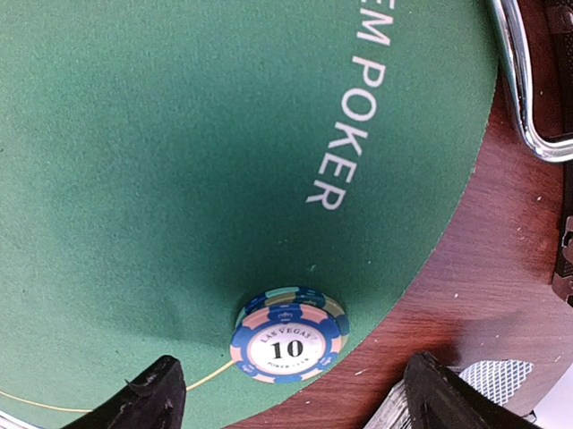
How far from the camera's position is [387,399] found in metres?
0.124

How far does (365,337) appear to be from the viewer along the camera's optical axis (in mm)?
116

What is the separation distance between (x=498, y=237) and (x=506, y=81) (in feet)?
0.216

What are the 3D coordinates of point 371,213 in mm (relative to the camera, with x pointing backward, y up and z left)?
(-95, 0, -26)

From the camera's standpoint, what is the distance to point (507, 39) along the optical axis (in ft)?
0.231

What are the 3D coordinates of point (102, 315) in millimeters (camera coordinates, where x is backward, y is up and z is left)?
(-97, -40, 72)

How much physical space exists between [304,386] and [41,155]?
0.140 m

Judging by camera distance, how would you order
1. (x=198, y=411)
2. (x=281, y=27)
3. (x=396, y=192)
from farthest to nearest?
(x=198, y=411) → (x=396, y=192) → (x=281, y=27)

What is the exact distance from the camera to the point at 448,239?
0.107 m

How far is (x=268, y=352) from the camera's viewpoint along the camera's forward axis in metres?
0.099

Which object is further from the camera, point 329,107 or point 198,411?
point 198,411

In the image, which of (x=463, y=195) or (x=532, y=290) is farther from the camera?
(x=532, y=290)

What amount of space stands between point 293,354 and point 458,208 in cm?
8.1

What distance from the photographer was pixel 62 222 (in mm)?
82

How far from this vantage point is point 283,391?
12.4 cm

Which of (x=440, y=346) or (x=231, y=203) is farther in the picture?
(x=440, y=346)

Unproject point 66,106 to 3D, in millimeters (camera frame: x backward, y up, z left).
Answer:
(-69, 31, 66)

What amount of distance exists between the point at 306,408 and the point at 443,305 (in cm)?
8.7

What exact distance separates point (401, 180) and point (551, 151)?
0.201 ft

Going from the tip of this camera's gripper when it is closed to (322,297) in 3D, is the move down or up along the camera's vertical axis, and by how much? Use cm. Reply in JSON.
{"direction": "up", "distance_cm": 2.6}

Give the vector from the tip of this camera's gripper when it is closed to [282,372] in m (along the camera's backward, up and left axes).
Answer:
(-0.011, -0.005, 0.005)

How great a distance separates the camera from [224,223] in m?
0.090

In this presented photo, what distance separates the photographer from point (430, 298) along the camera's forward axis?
117 mm

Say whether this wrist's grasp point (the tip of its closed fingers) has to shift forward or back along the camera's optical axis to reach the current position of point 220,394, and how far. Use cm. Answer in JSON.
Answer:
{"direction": "forward", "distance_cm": 2.8}

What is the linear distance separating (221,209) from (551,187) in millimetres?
144

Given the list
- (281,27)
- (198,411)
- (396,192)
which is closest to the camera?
(281,27)

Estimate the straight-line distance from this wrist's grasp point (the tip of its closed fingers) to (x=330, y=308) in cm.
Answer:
2.6
